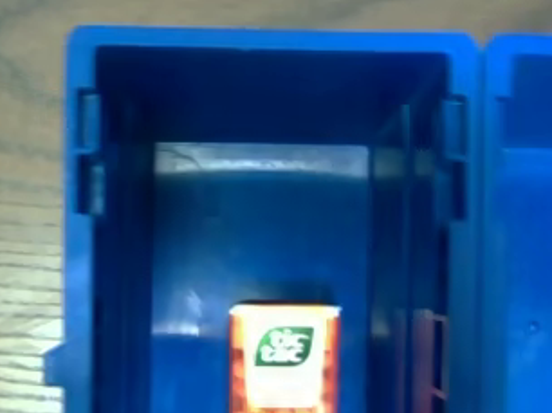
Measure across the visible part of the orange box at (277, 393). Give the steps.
Real span ≈ 3.2 cm
Edges: (232, 393), (336, 395)
Span in pixels = √((336 − 232)² + (395 − 393)²) = 104 px
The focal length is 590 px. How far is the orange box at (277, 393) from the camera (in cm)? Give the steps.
Distance = focal length × real span / span in pixels = 590 × 3.2 / 104 = 18.2 cm
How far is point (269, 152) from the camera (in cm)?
21.9
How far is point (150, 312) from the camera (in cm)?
21.6
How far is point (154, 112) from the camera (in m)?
0.186
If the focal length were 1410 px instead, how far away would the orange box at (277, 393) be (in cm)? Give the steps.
Distance = focal length × real span / span in pixels = 1410 × 3.2 / 104 = 43.4 cm
